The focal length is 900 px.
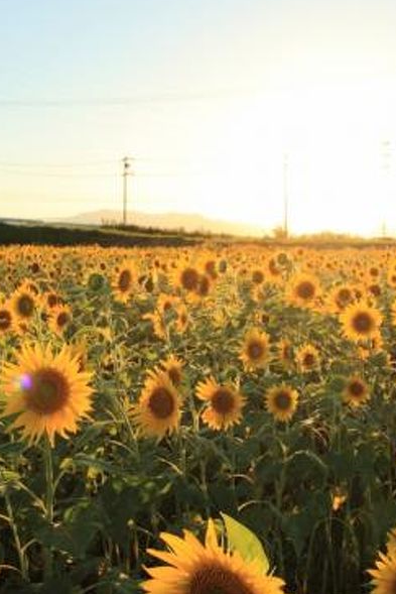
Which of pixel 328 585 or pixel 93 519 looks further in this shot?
pixel 328 585

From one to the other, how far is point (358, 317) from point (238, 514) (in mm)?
2363

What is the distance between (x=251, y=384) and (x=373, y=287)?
11.5 feet

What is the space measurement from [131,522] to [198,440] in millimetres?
420

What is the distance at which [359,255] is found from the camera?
50.5 feet

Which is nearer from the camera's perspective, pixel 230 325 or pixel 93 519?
pixel 93 519

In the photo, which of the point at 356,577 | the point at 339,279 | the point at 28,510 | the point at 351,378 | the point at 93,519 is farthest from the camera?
the point at 339,279

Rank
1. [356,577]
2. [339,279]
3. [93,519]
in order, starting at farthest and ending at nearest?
[339,279] → [356,577] → [93,519]

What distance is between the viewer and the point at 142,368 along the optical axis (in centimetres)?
529

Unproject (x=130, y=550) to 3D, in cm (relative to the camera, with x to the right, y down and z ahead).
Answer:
(-32, 119, 427)

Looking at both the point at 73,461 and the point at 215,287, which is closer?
the point at 73,461

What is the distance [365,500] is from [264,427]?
2.72 feet

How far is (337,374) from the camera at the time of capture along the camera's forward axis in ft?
15.7

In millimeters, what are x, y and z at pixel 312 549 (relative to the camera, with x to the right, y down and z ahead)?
(541, 1187, 4274)

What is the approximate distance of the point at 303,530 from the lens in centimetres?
341

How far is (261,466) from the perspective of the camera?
4.30m

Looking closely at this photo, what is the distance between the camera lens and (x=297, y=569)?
392 centimetres

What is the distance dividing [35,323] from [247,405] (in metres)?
1.32

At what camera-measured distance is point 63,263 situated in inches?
480

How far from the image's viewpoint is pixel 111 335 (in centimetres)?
470

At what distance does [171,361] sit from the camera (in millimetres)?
4062

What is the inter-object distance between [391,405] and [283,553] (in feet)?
3.07

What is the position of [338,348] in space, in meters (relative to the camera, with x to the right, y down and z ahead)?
(0.88, 0.32, 5.67)
